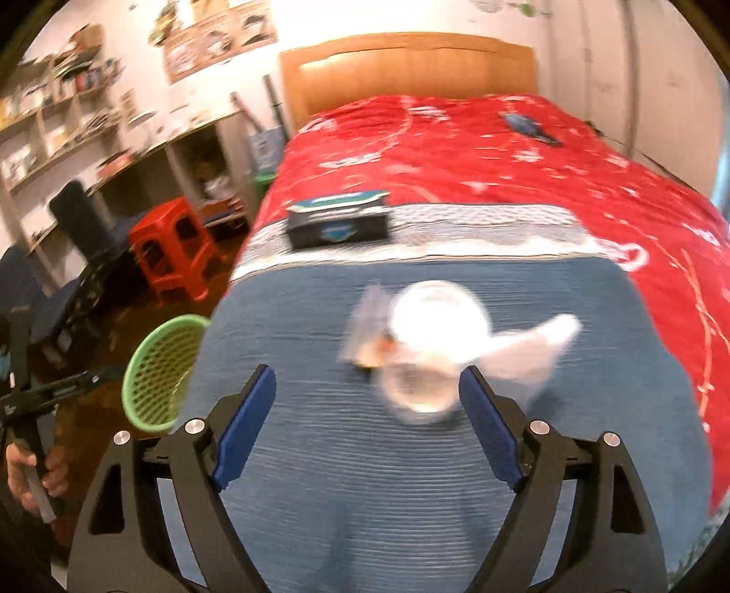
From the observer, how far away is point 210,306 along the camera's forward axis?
119.5cm

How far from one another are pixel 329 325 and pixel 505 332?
19.5cm

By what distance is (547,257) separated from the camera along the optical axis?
35.9 centimetres

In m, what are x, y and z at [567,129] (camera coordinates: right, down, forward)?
(1.024, -0.844, 0.973)

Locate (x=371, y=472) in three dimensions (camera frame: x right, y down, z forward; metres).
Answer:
(0.003, 0.140, 0.189)

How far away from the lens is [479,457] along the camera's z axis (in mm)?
184

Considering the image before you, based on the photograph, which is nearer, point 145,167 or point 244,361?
point 244,361

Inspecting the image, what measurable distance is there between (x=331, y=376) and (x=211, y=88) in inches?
83.08

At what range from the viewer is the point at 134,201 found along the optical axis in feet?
5.522

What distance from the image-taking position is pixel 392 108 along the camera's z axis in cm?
123.2

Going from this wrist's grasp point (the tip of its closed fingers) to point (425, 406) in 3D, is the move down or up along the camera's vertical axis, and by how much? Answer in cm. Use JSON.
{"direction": "down", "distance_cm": 5.2}

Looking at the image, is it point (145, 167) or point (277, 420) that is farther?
point (145, 167)

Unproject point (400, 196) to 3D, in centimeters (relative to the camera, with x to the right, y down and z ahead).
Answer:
(6.7, -19.8, 54.1)

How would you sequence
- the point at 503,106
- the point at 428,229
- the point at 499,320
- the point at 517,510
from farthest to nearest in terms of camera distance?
1. the point at 503,106
2. the point at 428,229
3. the point at 499,320
4. the point at 517,510

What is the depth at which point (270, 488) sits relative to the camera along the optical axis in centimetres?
17.8

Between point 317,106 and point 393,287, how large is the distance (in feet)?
5.375

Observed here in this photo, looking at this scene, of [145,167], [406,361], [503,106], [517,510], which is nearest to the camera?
[517,510]

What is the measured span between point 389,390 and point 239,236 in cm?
171.0

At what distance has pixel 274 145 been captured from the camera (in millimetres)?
1535

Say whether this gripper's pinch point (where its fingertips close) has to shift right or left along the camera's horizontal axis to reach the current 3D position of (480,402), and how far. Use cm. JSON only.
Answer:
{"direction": "right", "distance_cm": 3.9}

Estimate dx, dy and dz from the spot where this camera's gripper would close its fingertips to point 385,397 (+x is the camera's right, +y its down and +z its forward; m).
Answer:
(0.014, 0.047, 0.090)

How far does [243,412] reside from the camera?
0.257ft

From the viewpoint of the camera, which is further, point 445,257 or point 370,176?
point 370,176

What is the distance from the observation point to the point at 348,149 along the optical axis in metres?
0.919

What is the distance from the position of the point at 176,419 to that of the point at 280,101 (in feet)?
6.275

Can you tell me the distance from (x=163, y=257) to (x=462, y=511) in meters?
1.718

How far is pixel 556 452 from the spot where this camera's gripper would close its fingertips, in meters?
0.090
